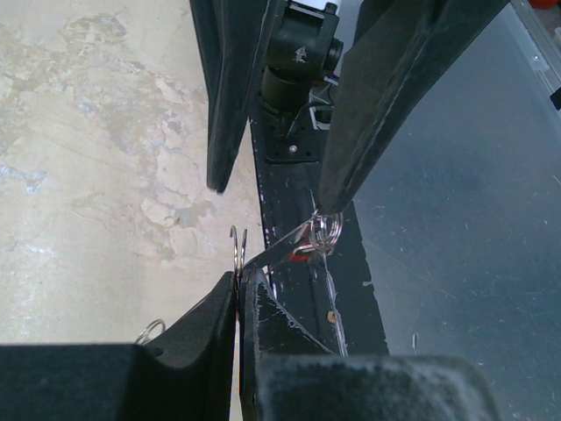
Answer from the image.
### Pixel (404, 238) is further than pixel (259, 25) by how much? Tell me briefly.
by 37.2 centimetres

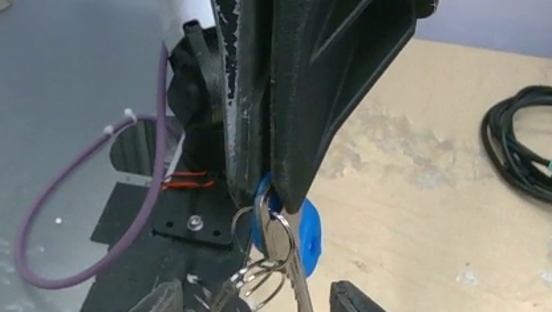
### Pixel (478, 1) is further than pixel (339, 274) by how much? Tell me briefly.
by 22.3 centimetres

